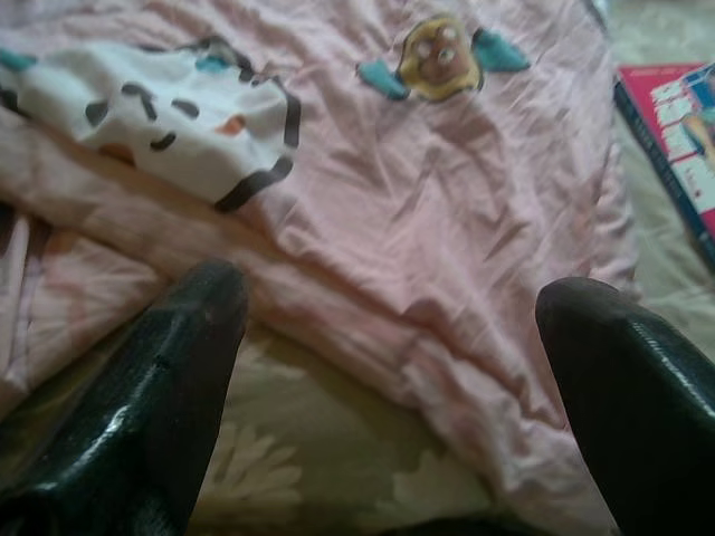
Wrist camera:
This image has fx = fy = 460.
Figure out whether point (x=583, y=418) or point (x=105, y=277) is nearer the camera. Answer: The nearer one is point (x=583, y=418).
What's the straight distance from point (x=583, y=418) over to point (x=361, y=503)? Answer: Just about 0.206 meters.
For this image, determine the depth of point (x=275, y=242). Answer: Depth: 0.254 meters.
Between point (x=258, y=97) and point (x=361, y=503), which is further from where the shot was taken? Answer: That would be point (x=258, y=97).
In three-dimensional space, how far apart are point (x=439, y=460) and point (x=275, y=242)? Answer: Around 0.152 meters.
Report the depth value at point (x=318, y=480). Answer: It's about 0.251 meters away.
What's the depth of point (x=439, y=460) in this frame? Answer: It's roughly 0.245 meters from the lens.
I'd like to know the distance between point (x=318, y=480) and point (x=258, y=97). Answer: About 0.246 meters, straight-line.
